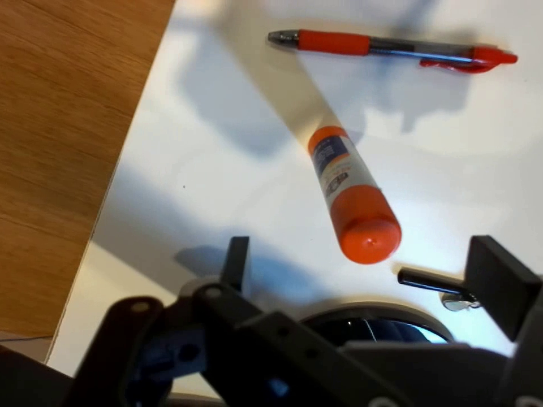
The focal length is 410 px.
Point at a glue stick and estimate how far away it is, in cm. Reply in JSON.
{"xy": [366, 226], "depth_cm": 16.4}
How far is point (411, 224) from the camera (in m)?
0.309
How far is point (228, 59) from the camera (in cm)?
23.7
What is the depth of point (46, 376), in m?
0.188
